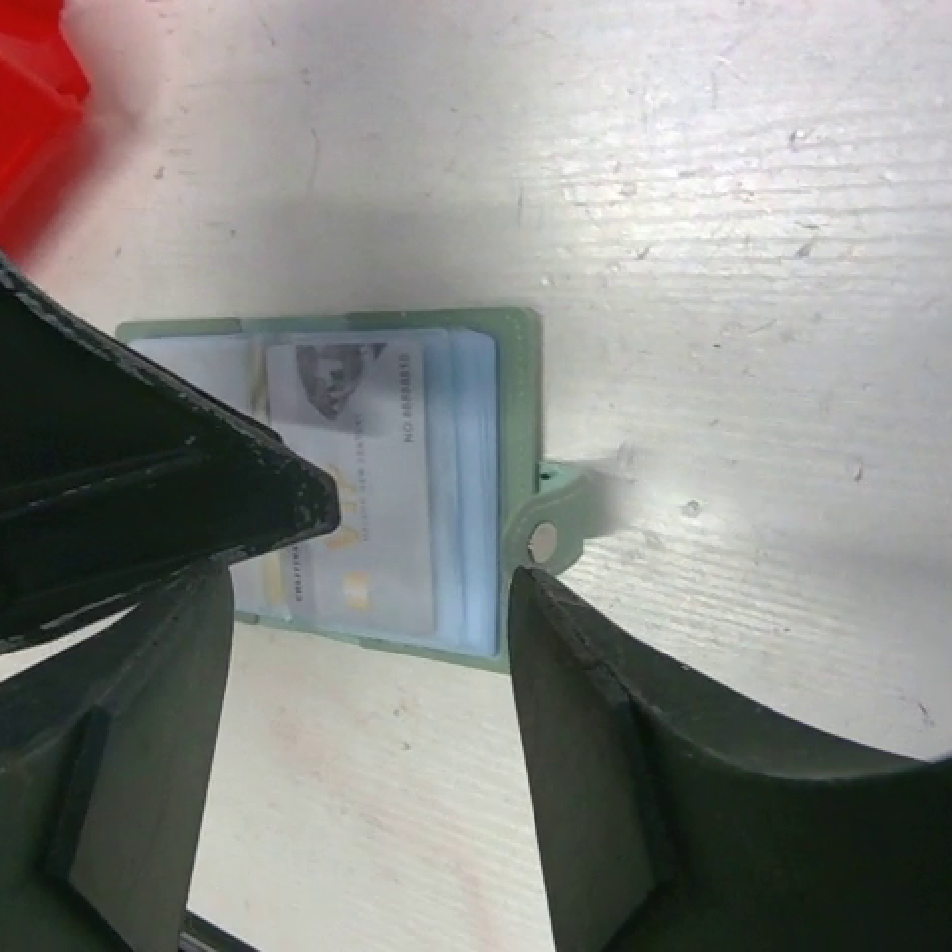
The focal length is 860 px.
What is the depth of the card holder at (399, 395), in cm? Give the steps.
True span ≈ 10.3 cm
Edges: (354, 315), (368, 644)
Span in the image = √((368 − 354)² + (644 − 315)²) = 329 px
Depth = focal length × true span ÷ span in the image = 860 × 10.3 ÷ 329 = 26.9 cm
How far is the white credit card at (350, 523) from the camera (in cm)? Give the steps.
True span ≈ 9.0 cm
Edges: (347, 344), (352, 628)
Span in the image = √((352 − 347)² + (628 − 344)²) = 284 px
Depth = focal length × true span ÷ span in the image = 860 × 9.0 ÷ 284 = 27.3 cm
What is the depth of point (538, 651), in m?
0.122
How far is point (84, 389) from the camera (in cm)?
16.1
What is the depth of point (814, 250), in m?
0.193
